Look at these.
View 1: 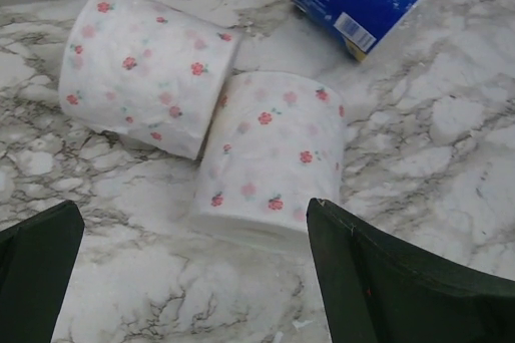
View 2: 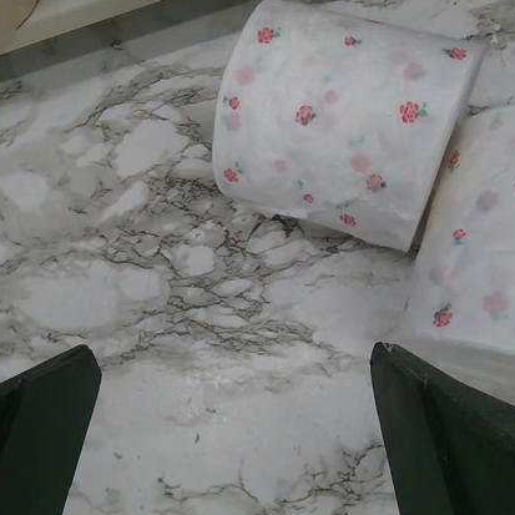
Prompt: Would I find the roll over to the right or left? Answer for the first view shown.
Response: left

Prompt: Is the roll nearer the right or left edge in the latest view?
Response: right

